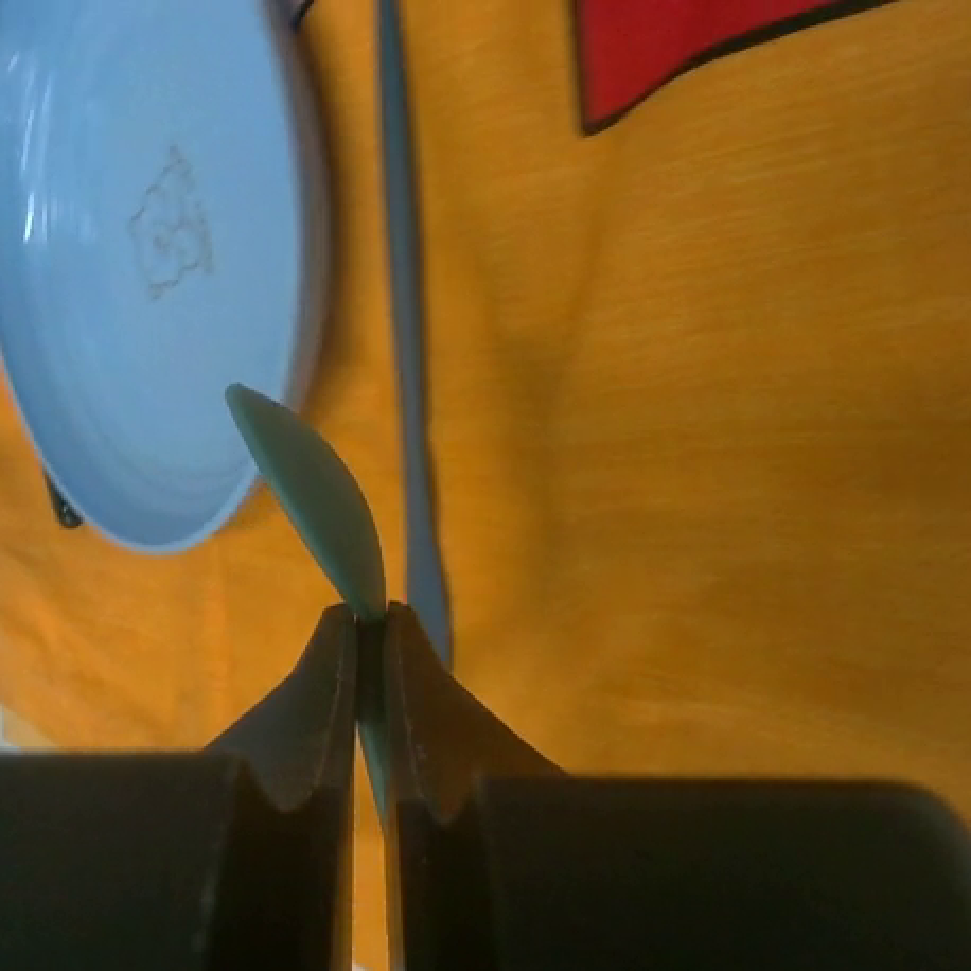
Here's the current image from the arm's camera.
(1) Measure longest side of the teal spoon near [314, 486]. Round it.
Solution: About 4 cm
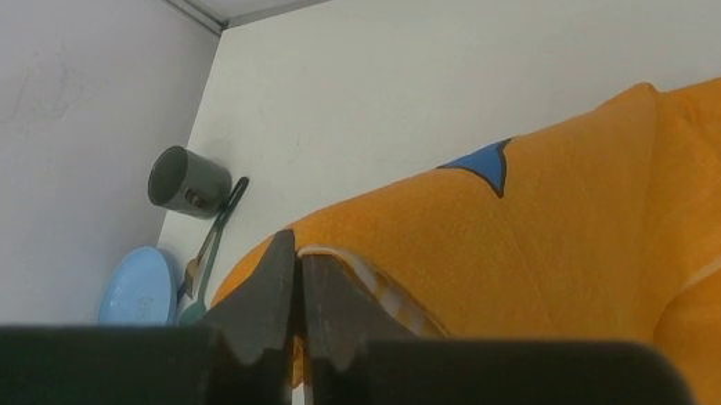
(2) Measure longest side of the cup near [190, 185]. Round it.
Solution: About 12 cm
